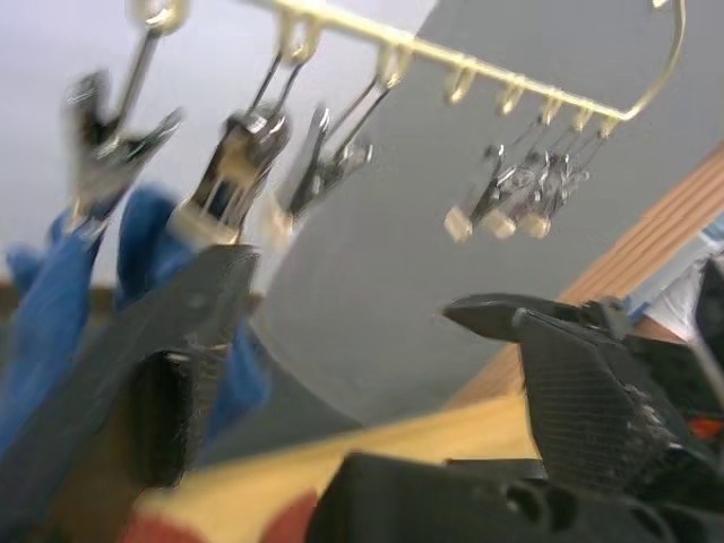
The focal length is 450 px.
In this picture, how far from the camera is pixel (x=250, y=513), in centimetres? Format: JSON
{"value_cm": 29.5}

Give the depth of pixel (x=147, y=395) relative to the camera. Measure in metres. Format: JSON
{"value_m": 0.061}

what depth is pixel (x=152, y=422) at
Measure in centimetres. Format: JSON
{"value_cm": 6.3}

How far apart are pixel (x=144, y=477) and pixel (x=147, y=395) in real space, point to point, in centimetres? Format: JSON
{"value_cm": 1.4}

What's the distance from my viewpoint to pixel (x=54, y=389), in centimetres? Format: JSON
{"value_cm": 5.4}

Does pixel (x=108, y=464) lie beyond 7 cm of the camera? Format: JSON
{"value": false}

